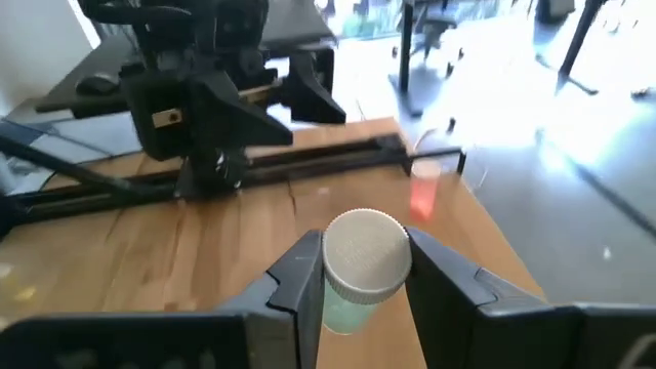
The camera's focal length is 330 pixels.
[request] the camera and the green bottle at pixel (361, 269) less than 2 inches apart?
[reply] No.
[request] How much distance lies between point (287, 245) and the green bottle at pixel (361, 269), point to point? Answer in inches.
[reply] 17.6 inches.
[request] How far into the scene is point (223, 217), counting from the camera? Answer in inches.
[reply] 22.7 inches.
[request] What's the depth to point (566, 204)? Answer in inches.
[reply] 66.0 inches.
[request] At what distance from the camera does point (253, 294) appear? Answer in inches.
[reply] 2.5 inches.
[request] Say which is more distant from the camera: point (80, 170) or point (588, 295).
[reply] Point (588, 295).
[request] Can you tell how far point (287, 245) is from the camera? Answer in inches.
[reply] 20.6 inches.
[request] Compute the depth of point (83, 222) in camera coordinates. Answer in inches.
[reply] 23.3 inches.
